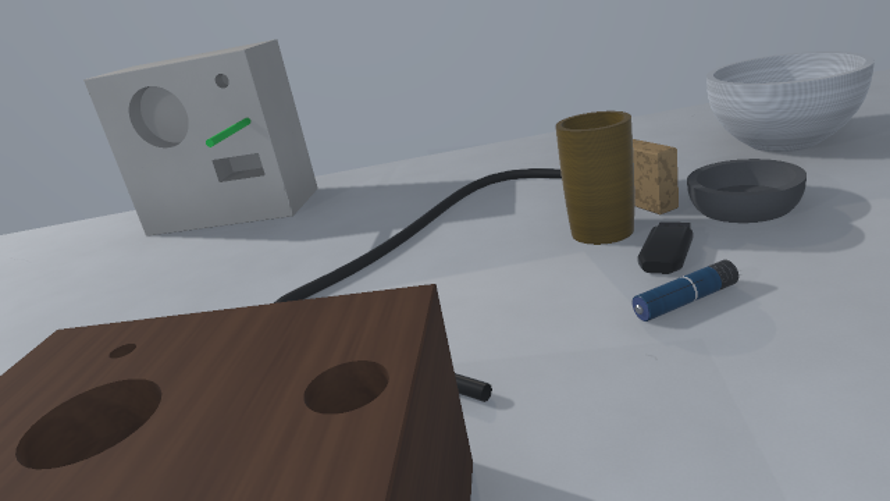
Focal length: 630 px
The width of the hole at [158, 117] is 4.1 cm.
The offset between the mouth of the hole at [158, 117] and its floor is 1.4 cm.
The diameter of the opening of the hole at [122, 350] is 0.7 cm.
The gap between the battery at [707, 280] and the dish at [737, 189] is 5.3 cm.
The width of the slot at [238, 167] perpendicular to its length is 1.6 cm.
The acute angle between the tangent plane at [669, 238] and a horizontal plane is 0°.
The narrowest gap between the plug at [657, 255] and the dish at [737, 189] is 1.6 cm.
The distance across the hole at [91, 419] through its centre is 2.9 cm.
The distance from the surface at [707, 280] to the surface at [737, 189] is 11.0 cm.
